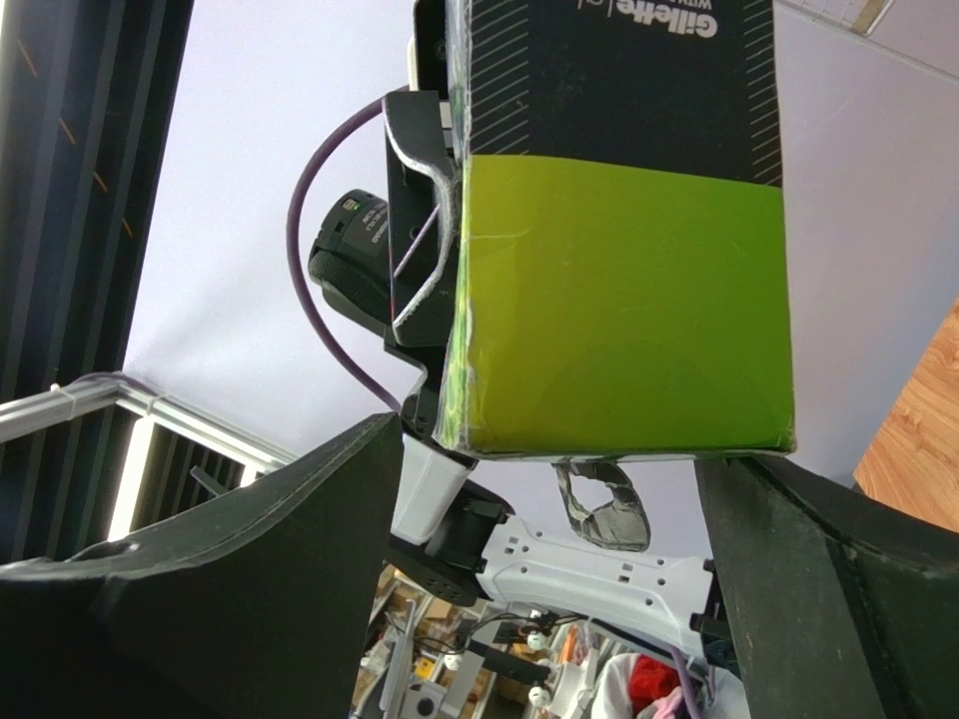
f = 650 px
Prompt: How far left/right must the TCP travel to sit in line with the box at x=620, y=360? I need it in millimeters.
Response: 11mm to the right

